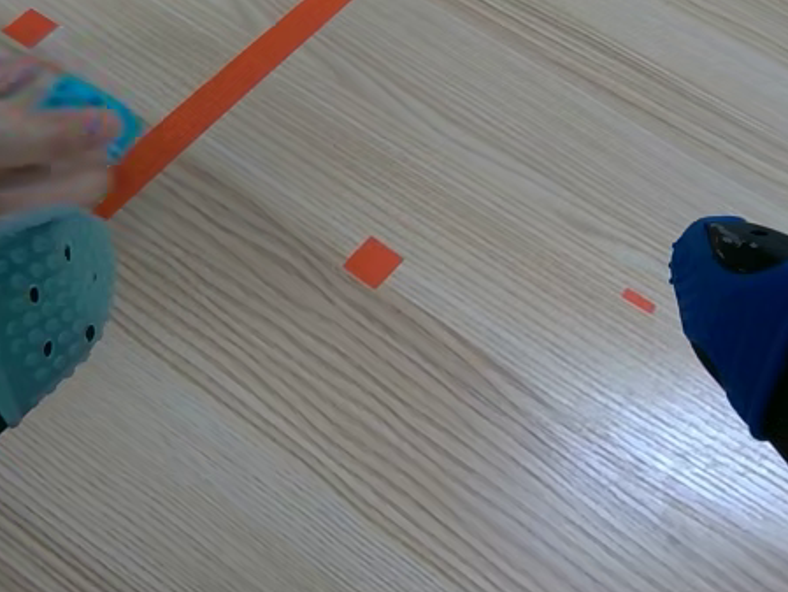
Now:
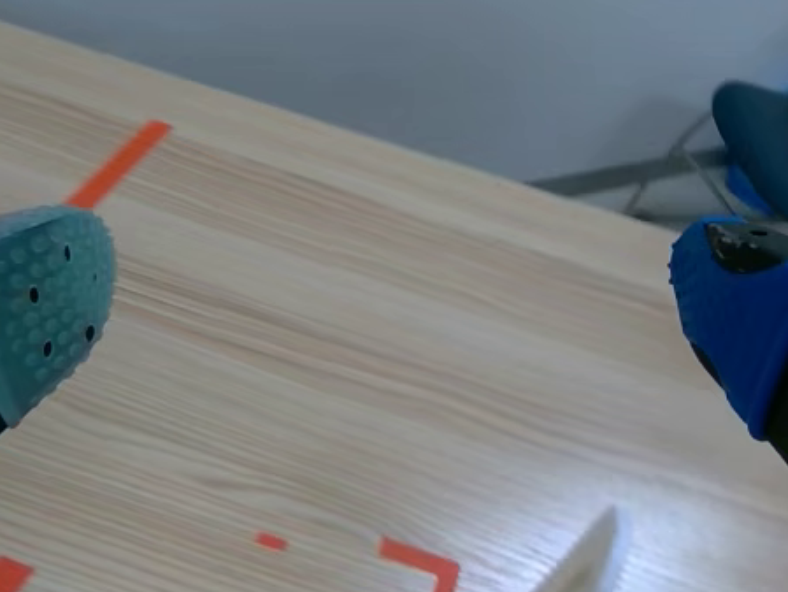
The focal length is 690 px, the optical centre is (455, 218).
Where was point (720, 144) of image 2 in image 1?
out of view
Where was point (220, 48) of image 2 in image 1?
out of view
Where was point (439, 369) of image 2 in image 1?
out of view
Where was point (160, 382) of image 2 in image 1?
[525, 107]
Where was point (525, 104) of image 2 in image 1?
out of view
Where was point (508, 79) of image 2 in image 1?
out of view
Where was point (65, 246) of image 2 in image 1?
on the gripper
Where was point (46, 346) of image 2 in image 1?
on the gripper
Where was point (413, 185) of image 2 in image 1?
out of view
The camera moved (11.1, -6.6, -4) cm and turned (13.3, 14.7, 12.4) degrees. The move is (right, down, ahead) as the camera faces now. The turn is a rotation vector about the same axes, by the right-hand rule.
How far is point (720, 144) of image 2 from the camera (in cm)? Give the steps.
In image 1: out of view, so can't triangulate
Depth by eye ≈ 168.5 cm
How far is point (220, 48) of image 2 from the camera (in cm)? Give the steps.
In image 1: out of view, so can't triangulate
Depth by eye ≈ 116.0 cm
